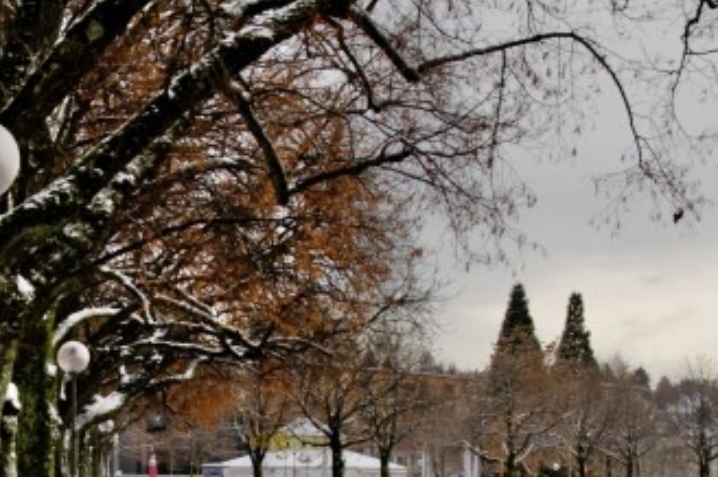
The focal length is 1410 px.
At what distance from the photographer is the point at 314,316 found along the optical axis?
2675 centimetres

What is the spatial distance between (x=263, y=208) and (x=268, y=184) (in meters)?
1.21

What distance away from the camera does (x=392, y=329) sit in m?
33.5

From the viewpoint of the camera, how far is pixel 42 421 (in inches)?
955

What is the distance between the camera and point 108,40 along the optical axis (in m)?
10.8

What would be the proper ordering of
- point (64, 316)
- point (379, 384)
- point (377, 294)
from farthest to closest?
point (379, 384) > point (377, 294) > point (64, 316)

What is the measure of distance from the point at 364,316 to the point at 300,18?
18.3m

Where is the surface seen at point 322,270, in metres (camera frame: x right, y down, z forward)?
(-0.60, 0.53, 23.36)

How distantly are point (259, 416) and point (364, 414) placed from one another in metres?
5.54

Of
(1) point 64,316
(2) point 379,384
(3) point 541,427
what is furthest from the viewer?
(3) point 541,427

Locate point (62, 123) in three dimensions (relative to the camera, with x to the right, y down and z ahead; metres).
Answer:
(-3.91, -1.50, 18.69)

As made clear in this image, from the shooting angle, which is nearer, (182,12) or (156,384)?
(182,12)

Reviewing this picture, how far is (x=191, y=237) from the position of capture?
23803 millimetres

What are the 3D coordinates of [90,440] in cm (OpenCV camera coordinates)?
(-780, 588, 4056)

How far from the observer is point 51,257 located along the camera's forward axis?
40.9 ft

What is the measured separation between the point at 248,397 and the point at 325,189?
1644 inches

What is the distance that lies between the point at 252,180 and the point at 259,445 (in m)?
48.3

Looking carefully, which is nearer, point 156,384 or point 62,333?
point 62,333

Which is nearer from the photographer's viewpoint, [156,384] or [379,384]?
[156,384]

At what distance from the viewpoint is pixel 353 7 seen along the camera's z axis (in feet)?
36.6

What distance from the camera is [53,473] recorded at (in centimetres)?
2635

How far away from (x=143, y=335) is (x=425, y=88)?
57.6 ft

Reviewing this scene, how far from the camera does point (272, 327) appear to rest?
2910 cm
